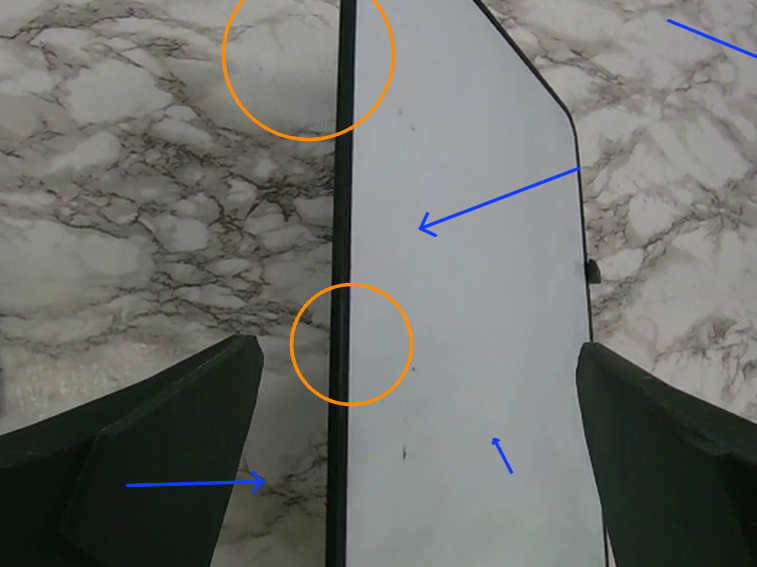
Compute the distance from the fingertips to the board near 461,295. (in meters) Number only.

0.136

